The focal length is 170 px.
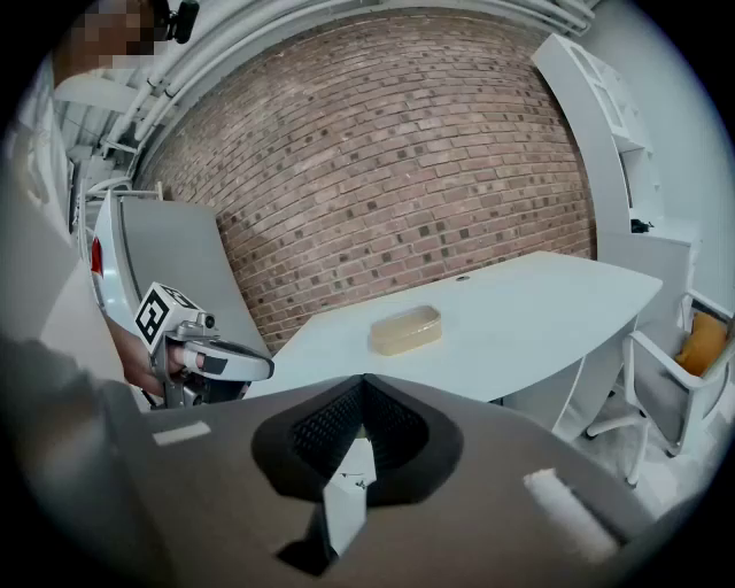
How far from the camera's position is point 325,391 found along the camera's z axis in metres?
0.087

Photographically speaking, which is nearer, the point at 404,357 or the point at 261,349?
the point at 404,357

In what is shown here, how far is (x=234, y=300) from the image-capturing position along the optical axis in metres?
0.741

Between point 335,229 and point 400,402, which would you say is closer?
point 400,402

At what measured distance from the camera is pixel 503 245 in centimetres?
69.3

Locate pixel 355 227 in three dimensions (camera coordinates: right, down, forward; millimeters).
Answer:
(-52, -275, 737)

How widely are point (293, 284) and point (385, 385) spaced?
836mm

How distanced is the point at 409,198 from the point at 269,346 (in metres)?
1.112

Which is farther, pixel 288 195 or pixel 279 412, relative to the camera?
pixel 288 195

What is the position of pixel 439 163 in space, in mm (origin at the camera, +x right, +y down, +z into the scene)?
(314, -554, 625)

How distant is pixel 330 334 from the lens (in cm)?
58.7

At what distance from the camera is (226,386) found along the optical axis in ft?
0.571

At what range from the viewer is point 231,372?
0.525ft

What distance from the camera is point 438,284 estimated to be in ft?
2.337

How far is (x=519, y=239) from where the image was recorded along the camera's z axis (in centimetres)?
67.5

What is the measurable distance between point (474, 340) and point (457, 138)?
857mm

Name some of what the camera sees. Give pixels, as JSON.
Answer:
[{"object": "tan container", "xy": [405, 329]}]

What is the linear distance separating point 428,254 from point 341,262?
0.397 m
